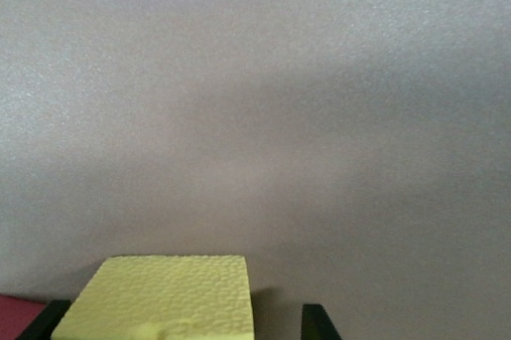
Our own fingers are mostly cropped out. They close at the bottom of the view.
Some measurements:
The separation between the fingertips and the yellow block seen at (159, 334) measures 5.4 centimeters.
